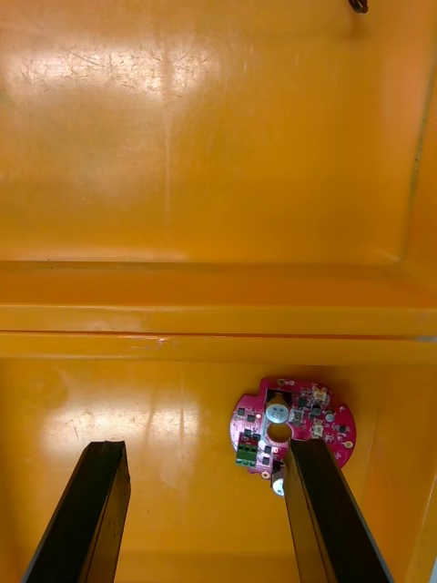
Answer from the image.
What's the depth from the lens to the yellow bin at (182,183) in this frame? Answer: ~0.221 metres.
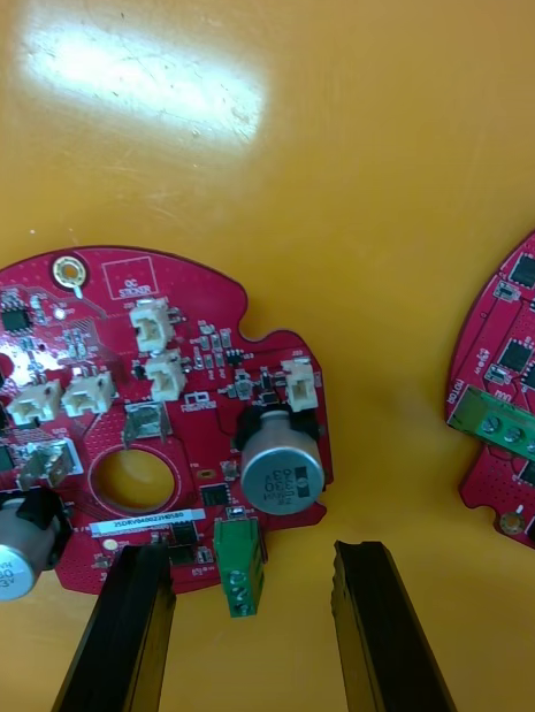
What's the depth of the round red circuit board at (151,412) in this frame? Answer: ~0.096 metres.
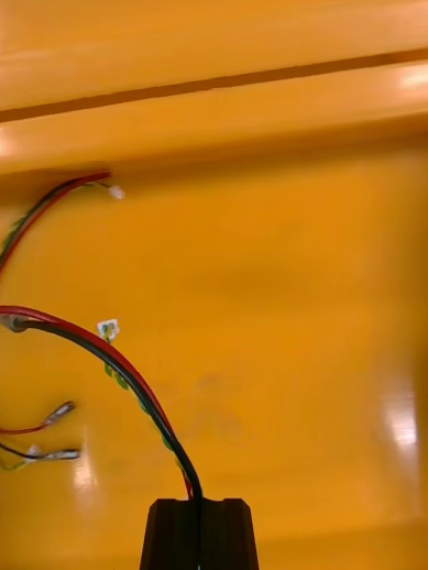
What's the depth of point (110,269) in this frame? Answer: ~0.210 metres.
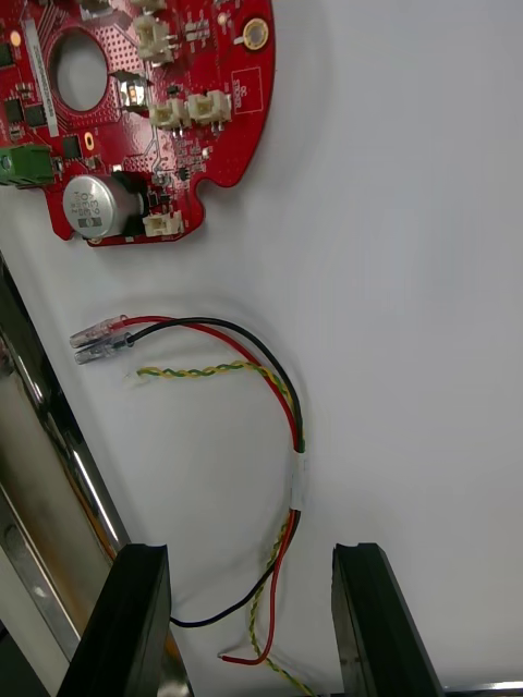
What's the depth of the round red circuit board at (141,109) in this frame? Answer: ~0.111 metres.
